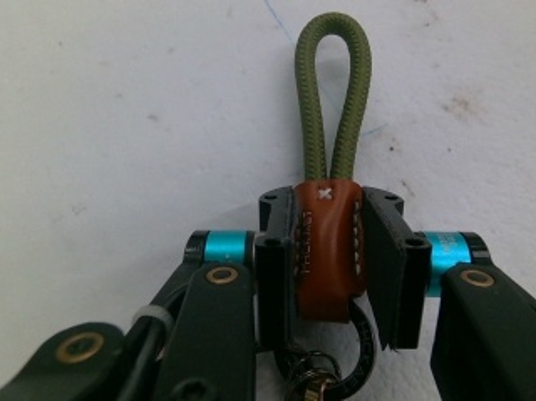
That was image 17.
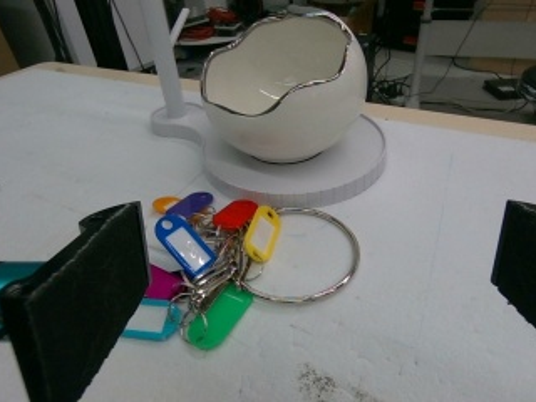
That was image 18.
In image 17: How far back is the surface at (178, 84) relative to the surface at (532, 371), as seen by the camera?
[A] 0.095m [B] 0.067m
A
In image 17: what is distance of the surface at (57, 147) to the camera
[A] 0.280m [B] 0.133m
B
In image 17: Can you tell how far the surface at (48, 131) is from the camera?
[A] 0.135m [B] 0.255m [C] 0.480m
A
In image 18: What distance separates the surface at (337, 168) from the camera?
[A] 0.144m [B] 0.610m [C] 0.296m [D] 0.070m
C
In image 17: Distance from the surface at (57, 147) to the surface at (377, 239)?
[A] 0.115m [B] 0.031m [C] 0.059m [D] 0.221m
A
